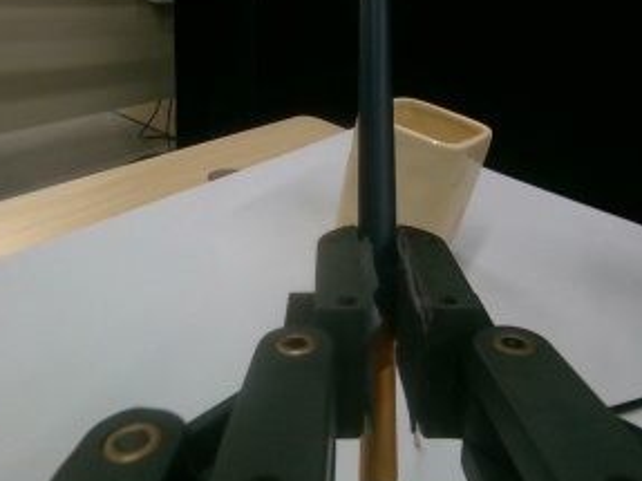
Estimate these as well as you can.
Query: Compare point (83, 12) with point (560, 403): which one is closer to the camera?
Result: point (560, 403)
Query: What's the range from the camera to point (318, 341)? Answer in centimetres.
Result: 6.9
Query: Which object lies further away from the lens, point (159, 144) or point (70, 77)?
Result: point (159, 144)
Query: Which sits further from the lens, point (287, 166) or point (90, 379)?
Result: point (287, 166)
